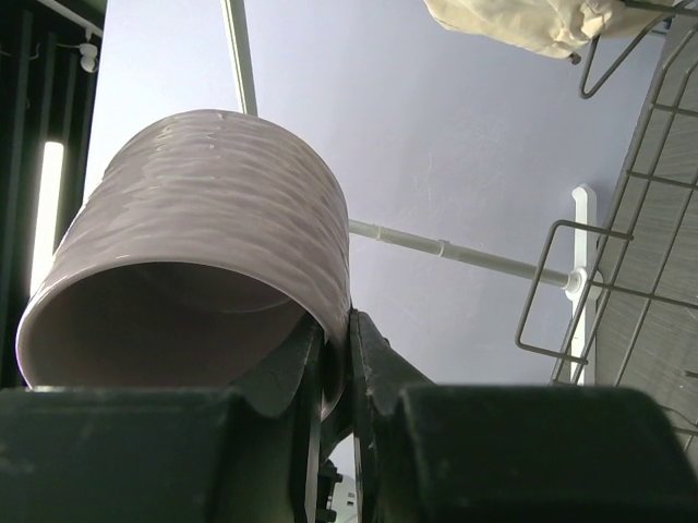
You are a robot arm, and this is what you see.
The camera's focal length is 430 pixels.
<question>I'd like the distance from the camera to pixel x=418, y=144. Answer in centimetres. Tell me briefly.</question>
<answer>Approximately 76.3 cm.</answer>
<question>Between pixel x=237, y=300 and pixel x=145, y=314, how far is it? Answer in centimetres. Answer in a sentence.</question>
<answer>It comes to 3.6 cm.</answer>
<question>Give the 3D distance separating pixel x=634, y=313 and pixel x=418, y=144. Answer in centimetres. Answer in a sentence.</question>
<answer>I'd say 42.7 cm.</answer>
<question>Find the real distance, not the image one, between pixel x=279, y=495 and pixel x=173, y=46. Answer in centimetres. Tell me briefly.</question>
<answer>Best guess: 86.6 cm.</answer>
